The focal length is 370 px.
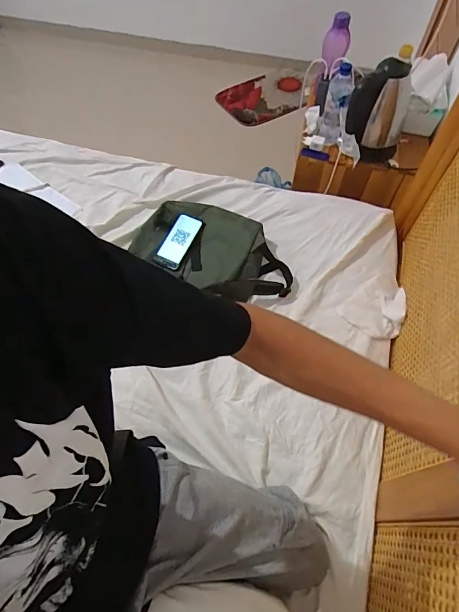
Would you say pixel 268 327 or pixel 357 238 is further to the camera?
pixel 357 238

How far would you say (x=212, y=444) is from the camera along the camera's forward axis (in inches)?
30.37

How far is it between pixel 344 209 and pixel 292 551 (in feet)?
2.789

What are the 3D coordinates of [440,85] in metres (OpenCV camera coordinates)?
(0.617, -0.643, 1.117)

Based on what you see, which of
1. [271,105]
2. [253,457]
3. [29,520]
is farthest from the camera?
[271,105]

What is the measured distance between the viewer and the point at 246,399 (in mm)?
808

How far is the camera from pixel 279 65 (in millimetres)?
2347

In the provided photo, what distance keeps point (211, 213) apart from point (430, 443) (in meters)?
0.840

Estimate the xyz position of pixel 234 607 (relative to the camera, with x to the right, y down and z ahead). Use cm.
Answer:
(0.7, 44.6, 54.0)

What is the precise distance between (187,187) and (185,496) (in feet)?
2.822

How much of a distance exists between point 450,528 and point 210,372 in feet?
1.673

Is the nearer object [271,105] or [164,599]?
[164,599]

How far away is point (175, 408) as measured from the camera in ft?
2.665

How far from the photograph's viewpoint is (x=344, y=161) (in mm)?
1153

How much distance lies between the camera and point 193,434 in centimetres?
78.3

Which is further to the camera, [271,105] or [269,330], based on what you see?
[271,105]

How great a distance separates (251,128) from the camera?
2.312m

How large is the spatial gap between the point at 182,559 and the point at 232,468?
0.682 ft

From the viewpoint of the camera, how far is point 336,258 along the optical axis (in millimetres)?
981

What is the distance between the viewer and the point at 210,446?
770 mm

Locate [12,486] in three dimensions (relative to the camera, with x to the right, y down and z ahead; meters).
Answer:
(-0.150, 0.125, 0.254)

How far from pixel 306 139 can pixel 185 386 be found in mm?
850

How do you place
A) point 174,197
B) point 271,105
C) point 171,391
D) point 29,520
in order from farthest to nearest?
1. point 271,105
2. point 174,197
3. point 171,391
4. point 29,520
